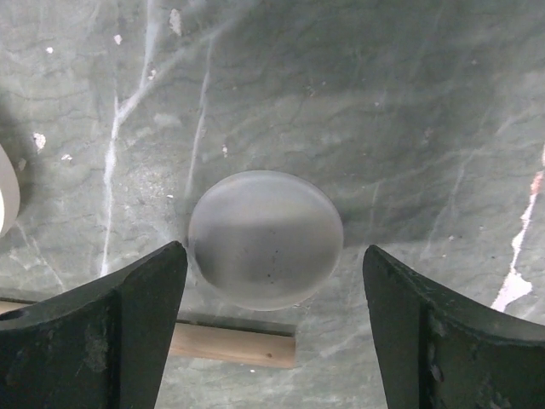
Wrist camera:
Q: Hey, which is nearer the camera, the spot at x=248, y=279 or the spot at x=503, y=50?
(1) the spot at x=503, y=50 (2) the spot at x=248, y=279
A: 1
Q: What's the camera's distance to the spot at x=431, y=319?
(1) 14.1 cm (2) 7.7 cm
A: 2
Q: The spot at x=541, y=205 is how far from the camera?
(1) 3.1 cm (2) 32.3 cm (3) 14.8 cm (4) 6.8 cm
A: 3
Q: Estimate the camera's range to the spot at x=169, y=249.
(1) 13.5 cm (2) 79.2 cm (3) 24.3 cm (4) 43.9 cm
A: 1
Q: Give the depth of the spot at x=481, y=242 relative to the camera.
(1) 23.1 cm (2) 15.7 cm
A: 2
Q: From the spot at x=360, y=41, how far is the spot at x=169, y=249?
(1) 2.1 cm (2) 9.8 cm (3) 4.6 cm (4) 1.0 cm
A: 2
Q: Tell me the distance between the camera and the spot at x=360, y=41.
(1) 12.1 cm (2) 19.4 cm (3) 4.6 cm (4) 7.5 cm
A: 1
